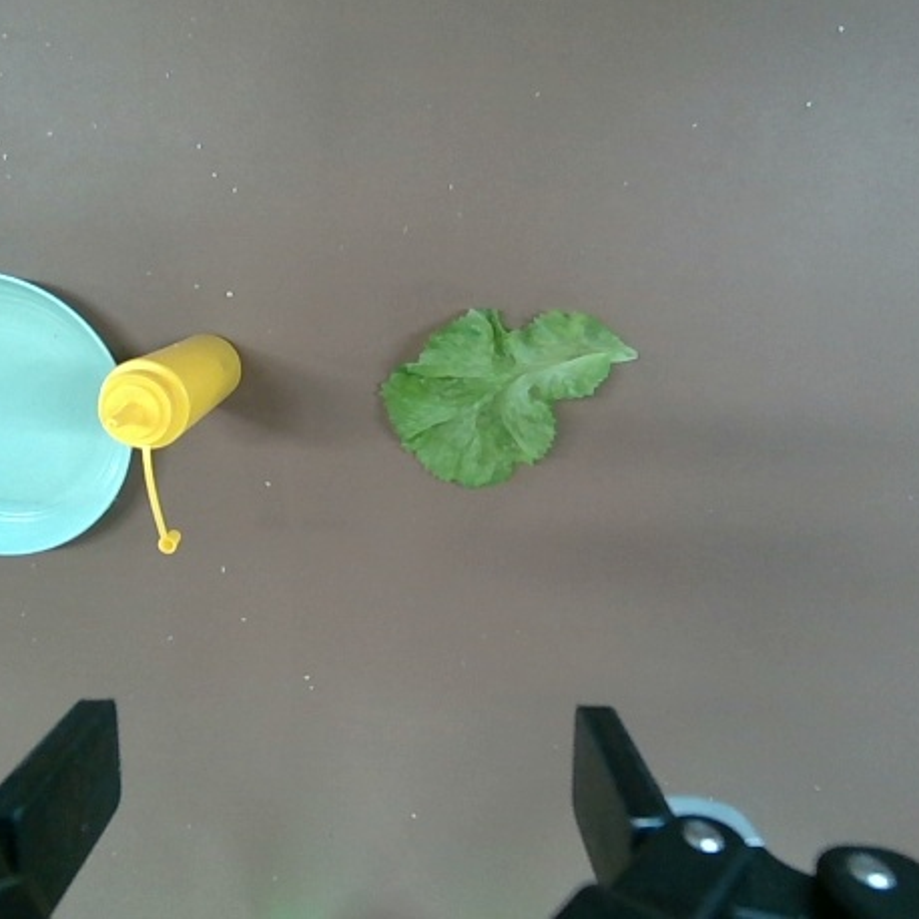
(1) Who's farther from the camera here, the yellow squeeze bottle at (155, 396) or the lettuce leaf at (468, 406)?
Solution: the lettuce leaf
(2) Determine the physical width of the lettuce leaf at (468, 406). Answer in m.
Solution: 0.14m
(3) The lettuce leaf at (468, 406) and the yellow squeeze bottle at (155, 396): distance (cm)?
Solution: 22cm
